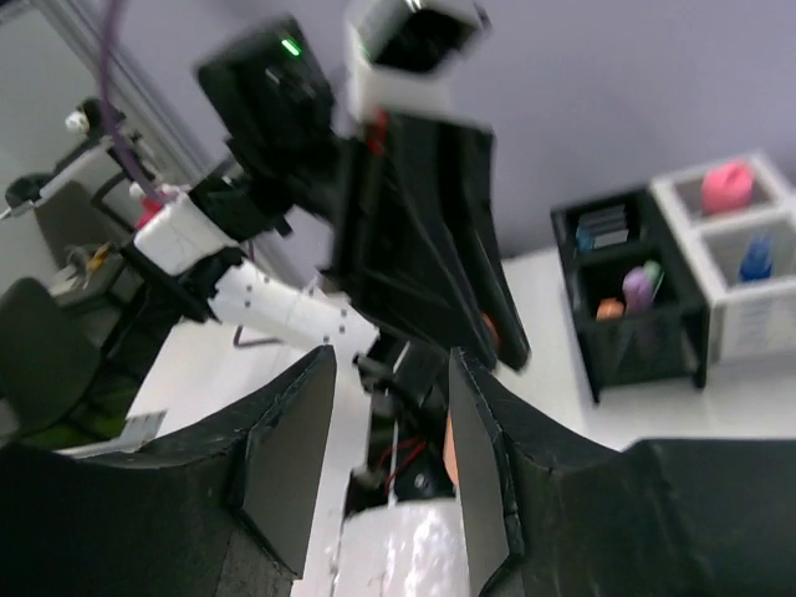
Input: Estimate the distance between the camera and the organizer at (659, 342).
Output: 0.456 m.
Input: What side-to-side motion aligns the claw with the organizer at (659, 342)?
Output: That's 0.241 m right.
